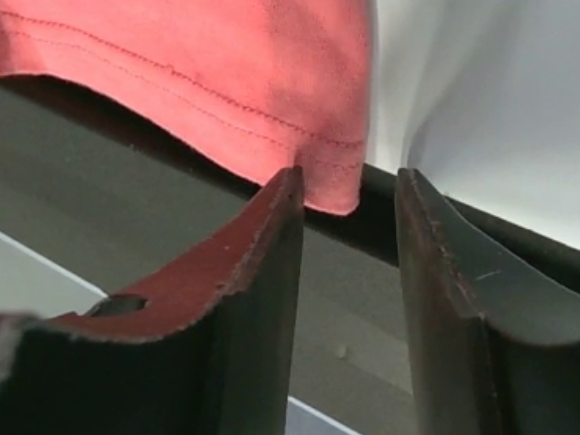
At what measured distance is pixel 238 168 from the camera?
182mm

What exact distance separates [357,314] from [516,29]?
0.119m

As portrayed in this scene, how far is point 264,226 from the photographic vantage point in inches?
4.45

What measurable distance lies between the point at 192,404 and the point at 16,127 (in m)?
0.231

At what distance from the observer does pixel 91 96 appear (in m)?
0.221

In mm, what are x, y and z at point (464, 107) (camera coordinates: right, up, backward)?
(40, 26, -137)

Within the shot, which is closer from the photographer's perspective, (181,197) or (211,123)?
(211,123)

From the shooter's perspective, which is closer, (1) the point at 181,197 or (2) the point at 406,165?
(2) the point at 406,165

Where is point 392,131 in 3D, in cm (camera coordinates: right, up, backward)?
(2.6, 2.3, -15.3)

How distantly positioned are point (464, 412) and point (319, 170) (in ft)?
0.323

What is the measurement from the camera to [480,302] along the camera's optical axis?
2.95 inches

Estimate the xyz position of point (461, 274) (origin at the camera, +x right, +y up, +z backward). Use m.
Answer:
(0.024, -0.008, -0.087)

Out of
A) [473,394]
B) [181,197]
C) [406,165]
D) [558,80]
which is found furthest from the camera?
[181,197]

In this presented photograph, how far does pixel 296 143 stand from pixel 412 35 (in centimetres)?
4.4

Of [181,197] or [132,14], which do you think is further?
[181,197]

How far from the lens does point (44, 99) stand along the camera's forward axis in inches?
9.38

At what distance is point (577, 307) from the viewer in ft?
0.243

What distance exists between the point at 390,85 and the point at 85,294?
0.241m

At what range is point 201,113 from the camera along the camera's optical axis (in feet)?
0.579

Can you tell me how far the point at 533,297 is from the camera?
78 mm

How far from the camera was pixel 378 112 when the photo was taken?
152 mm

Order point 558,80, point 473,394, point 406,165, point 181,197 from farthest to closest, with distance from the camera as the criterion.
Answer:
point 181,197 → point 406,165 → point 558,80 → point 473,394

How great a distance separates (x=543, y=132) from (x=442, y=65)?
0.027 metres
